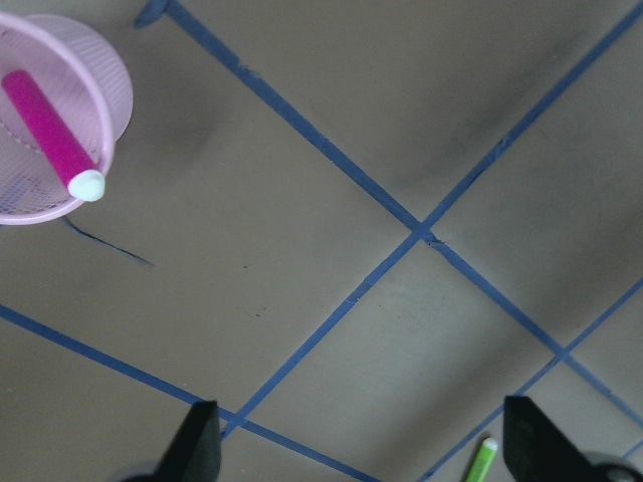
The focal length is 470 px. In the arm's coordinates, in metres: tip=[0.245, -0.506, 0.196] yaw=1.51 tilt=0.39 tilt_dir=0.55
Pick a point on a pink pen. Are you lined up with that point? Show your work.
Pink pen: at (70, 161)
Where the gripper would land: (273, 207)
Error right in the picture: about -0.098 m
Error up in the picture: about 0.069 m
Picture right, in the arm's axes = (cos(yaw), sin(yaw)) = (cos(1.51), sin(1.51)) = (0.061, 0.998)
Picture up, in the arm's axes = (-sin(yaw), cos(yaw)) = (-0.998, 0.061)
Move = error right * picture right + error up * picture up = -0.098 * (0.061, 0.998) + 0.069 * (-0.998, 0.061) = (-0.075, -0.094) m
New position = tip + move = (0.245, -0.506) + (-0.075, -0.094) = (0.170, -0.600) m
Length of the move = sqrt((-0.075)^2 + (-0.094)^2) = 0.120 m
Lined up (within 0.02 m)? 0.120 >= 0.02, so no
